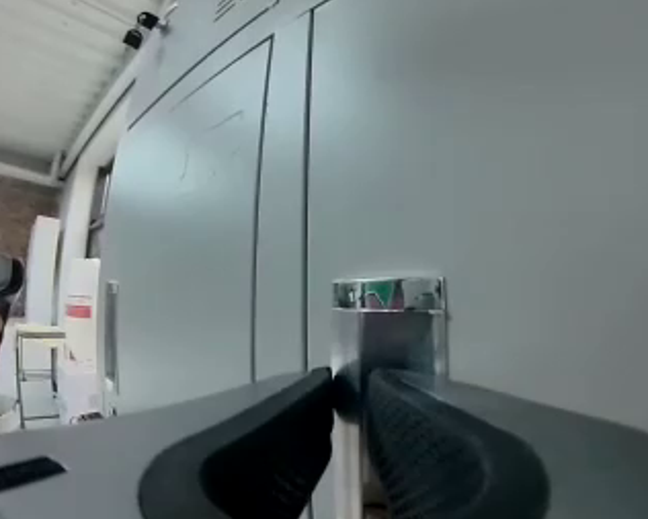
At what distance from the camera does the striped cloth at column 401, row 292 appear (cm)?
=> I can't see the striped cloth here.
Locate a locker door with one point.
=> column 605, row 200
